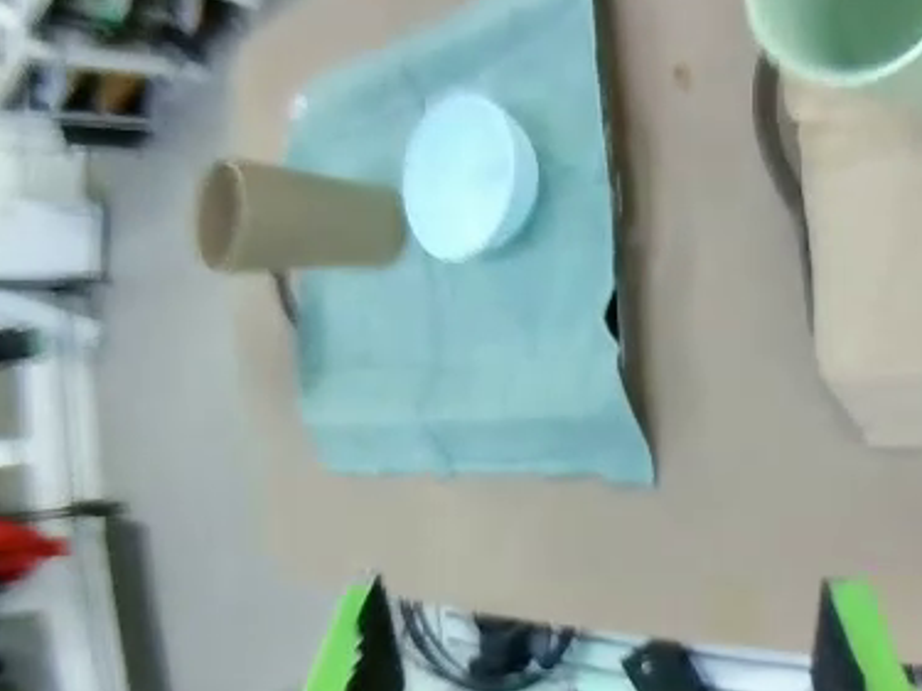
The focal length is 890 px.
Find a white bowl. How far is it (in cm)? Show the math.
Location: (470, 168)
Opposite edges: (470, 92), (470, 259)
Apparent size = 259 - 92 = 167 px
True size ≈ 11.5 cm
Distance = focal length · true size / apparent size = 890 · 11.5 / 167 = 61.3 cm
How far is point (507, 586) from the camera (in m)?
0.675
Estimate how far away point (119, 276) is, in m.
3.464
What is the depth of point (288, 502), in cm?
88.0
